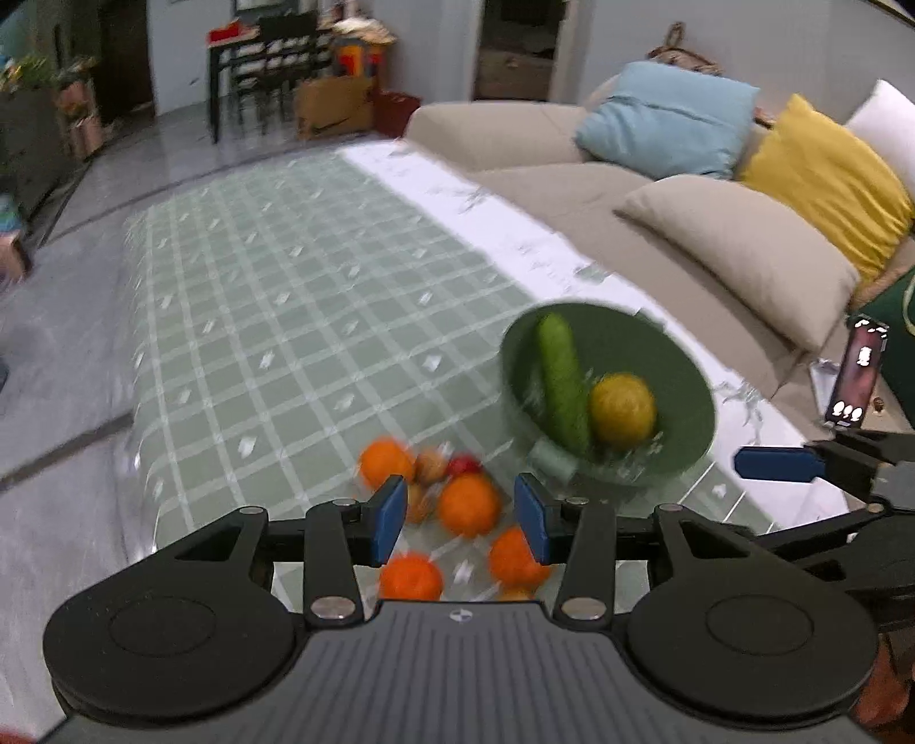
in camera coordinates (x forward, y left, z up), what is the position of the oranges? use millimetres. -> 290, -7, -85
